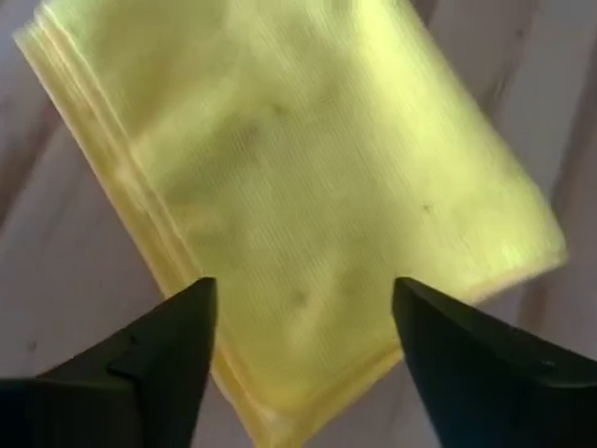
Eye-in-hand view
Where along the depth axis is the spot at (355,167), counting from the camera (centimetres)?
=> 17.9 centimetres
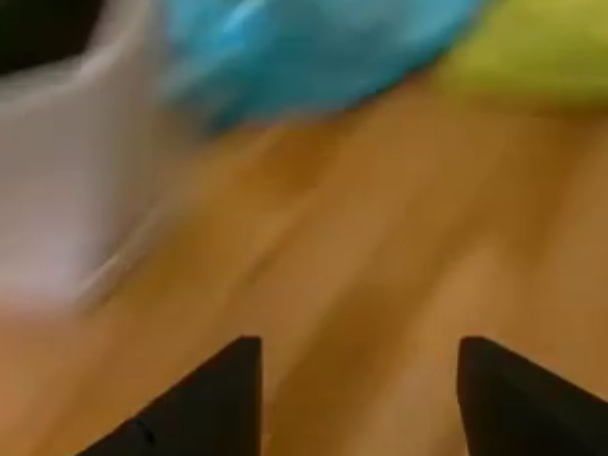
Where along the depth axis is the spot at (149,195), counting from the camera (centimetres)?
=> 29.6 centimetres
